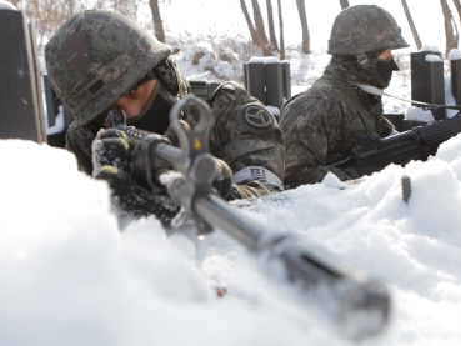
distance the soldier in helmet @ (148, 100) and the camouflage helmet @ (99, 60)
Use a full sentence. As the crow flies, the soldier in helmet @ (148, 100) to the camouflage helmet @ (99, 60) is 0.14 meters.
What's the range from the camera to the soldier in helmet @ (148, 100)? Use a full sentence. Measured from the camera, the soldier in helmet @ (148, 100) is 1.62 meters away.
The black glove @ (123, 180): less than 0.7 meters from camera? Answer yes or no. no
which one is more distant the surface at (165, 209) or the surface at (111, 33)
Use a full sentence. Of the two, the surface at (165, 209) and the surface at (111, 33), the farther is the surface at (111, 33).
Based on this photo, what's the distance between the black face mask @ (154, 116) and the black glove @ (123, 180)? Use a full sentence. The distance of the black face mask @ (154, 116) from the black glove @ (123, 180) is about 0.46 meters.
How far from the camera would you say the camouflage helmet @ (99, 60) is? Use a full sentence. The distance between the lens and the camouflage helmet @ (99, 60) is 1.56 meters.
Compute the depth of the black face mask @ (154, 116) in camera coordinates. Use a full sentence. The range from the camera to the black face mask @ (154, 116) is 1.63 meters.
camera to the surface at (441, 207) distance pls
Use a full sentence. Along the camera's viewing axis, the surface at (441, 207) is 1.17 meters out.
